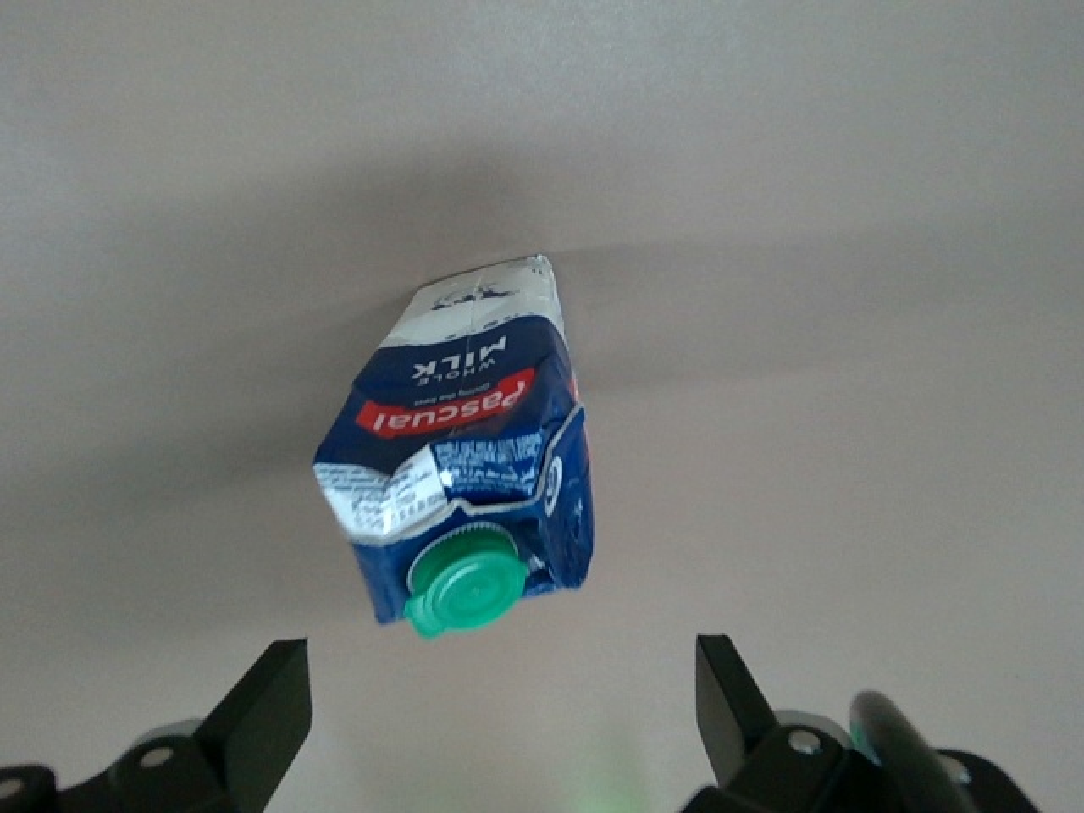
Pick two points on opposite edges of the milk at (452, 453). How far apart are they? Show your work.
Physical size ≈ 8.0 cm
Endpoints: (319, 483), (585, 424)
Size in the image = √((585 - 319)² + (483 - 424)²) = 272 px
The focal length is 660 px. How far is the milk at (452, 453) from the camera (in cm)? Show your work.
Depth = focal length · physical size / size in the image = 660 · 8.0 / 272 = 19.4 cm
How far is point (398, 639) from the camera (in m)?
0.450
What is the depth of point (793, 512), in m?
0.423
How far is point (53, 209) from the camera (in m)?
0.320
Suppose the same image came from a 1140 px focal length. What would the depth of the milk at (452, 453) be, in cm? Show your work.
Depth = focal length · physical size / size in the image = 1140 · 8.0 / 272 = 33.5 cm
